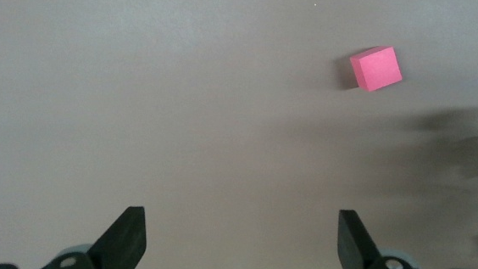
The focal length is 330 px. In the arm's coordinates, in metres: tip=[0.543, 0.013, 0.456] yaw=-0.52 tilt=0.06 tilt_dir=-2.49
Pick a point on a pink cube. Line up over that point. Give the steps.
Pink cube: at (375, 66)
Going straight down, the gripper lands at: (263, 101)
Offset right in the image ~ 0.190 m
Offset up in the image ~ 0.064 m
Image right, in the arm's axes = (cos(yaw), sin(yaw)) = (cos(-0.52), sin(-0.52)) = (0.868, -0.497)
Image up, in the arm's axes = (-sin(yaw), cos(yaw)) = (0.497, 0.868)
Move = offset right * image right + offset up * image up = 0.190 * (0.868, -0.497) + 0.064 * (0.497, 0.868) = (0.197, -0.039) m
Goal = tip + move = (0.543, 0.013) + (0.197, -0.039) = (0.740, -0.026) m
Length of the move = sqrt(0.197**2 + (-0.039)**2) = 0.201 m
Lined up before the move (within 0.02 m)? 0.201 >= 0.02, so no
